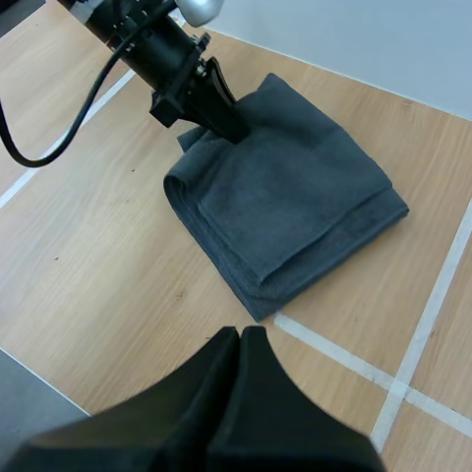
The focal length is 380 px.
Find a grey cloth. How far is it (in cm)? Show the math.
Pixel: (280, 204)
Edges: (200, 244), (348, 134)
Apparent size = sqrt((348 - 200)**2 + (244 - 134)**2) = 184 px
True size ~ 18.4 cm
Depth = focal length * true size / apparent size = 380 * 18.4 / 184 = 38.0 cm
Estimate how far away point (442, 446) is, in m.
0.289
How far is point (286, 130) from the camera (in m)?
0.390
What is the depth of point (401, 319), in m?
0.334
